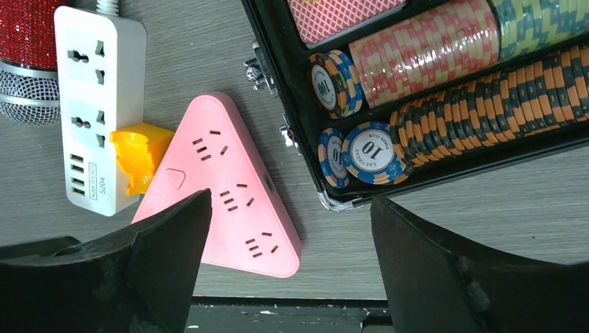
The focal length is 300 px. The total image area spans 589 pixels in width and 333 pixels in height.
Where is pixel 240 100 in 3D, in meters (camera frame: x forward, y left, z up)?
(0.229, 0.042, 0.051)

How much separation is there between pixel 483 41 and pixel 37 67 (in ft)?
0.943

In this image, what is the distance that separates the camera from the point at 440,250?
0.080m

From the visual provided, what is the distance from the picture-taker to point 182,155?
212 millimetres

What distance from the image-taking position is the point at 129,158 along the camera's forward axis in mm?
234

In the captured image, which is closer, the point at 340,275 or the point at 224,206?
the point at 224,206

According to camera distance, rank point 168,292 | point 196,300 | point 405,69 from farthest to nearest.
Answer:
1. point 196,300
2. point 405,69
3. point 168,292

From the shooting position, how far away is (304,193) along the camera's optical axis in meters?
0.244

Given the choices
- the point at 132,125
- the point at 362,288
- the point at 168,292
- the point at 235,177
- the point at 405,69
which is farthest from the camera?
the point at 362,288

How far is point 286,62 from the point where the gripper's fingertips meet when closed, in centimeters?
7.9

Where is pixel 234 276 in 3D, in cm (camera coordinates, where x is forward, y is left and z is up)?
(28.9, 6.0, -10.5)

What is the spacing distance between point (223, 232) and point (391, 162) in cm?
13.2

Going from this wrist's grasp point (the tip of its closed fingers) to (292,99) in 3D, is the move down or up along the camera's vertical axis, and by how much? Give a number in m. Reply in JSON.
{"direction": "up", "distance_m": 0.058}

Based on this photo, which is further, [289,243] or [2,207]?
[2,207]

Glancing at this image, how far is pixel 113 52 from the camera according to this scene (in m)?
0.205

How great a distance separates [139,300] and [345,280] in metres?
0.210

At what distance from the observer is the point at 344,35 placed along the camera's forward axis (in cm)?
17.6

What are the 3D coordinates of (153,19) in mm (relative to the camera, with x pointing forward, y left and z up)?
(222, 106, 111)

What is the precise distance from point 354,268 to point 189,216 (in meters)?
0.179

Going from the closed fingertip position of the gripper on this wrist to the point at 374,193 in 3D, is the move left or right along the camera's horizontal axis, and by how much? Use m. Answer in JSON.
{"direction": "right", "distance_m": 0.054}

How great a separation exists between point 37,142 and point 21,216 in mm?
101

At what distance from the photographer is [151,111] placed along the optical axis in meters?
0.248

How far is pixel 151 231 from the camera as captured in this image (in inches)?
3.68

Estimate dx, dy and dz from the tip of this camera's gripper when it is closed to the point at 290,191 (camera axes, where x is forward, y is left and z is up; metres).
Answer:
(0.096, 0.001, -0.003)

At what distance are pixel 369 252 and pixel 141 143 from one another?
0.199 m

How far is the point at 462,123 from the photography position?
0.162 metres

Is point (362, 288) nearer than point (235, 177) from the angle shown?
No
